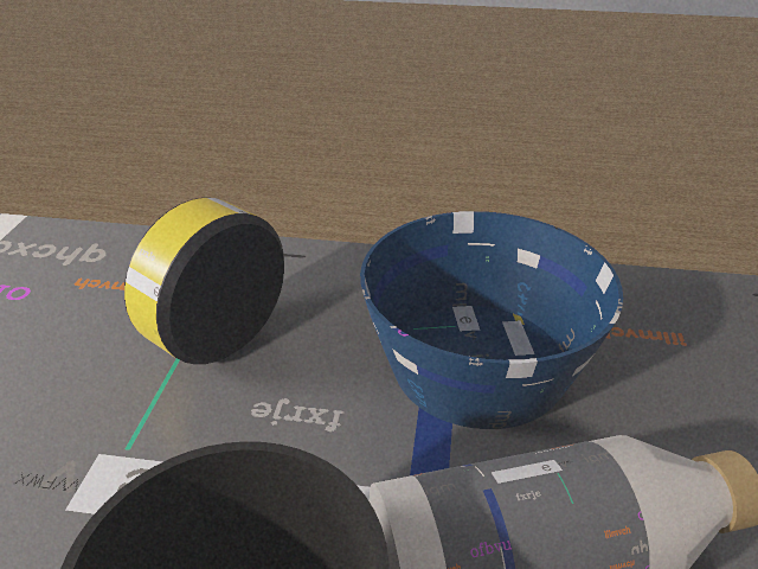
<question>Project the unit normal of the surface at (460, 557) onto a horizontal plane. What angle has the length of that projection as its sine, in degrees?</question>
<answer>About 35 deg</answer>
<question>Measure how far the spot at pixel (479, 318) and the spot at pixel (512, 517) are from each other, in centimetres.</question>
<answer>About 18 cm</answer>
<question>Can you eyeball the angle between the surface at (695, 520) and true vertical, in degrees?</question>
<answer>About 35 deg</answer>
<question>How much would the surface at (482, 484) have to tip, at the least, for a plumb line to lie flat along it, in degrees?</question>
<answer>About 79 deg</answer>
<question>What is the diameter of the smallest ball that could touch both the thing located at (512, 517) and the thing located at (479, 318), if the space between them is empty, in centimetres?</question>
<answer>About 3 cm</answer>
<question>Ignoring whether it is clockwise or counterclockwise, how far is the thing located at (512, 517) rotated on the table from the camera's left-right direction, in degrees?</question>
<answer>About 14 deg</answer>
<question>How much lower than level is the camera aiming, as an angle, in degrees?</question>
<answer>About 36 deg</answer>
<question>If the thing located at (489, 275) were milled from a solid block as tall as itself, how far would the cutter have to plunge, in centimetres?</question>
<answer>About 5 cm</answer>
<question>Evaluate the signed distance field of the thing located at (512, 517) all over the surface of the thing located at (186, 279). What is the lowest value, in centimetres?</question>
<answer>About 13 cm</answer>
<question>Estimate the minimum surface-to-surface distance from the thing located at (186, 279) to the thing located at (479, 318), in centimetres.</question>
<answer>About 5 cm</answer>
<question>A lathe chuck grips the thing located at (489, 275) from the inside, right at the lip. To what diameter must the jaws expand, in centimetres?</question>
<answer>About 12 cm</answer>
